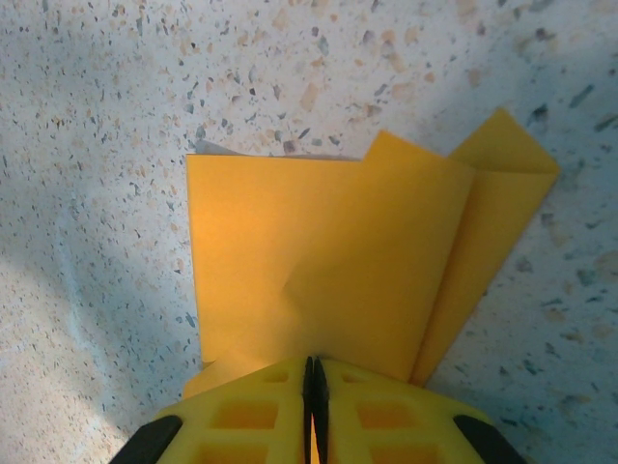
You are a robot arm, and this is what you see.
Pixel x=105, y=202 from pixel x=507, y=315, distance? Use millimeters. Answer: approx. 130 millimetres
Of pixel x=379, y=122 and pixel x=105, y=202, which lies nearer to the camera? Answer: pixel x=379, y=122
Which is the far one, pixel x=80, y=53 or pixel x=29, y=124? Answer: pixel x=29, y=124
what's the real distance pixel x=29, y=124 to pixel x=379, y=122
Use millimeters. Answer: approx. 156 millimetres
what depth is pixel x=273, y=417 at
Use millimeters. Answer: approx. 68 millimetres
